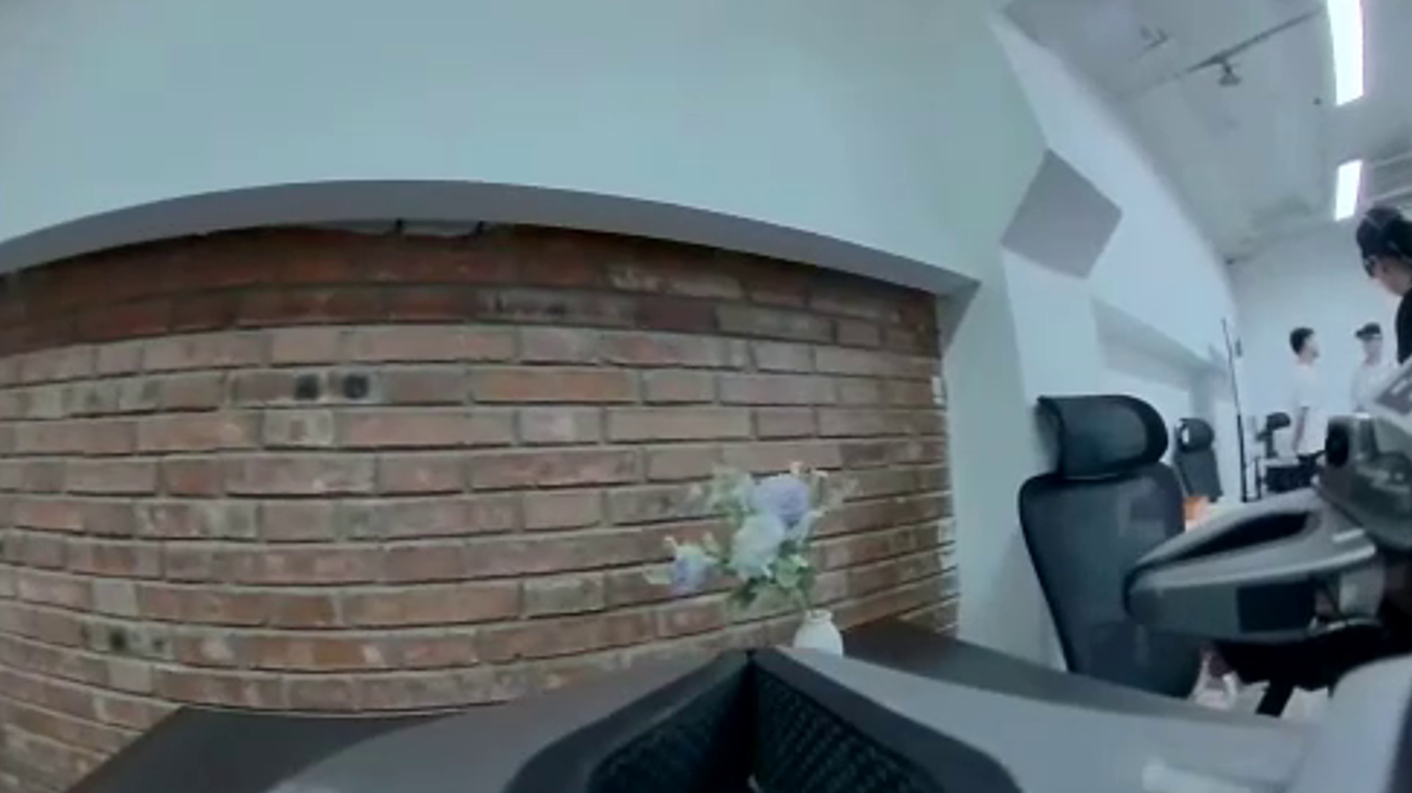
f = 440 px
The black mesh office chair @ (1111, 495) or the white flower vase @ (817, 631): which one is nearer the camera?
The white flower vase.
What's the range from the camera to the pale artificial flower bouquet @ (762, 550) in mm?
Roughly 433 mm.
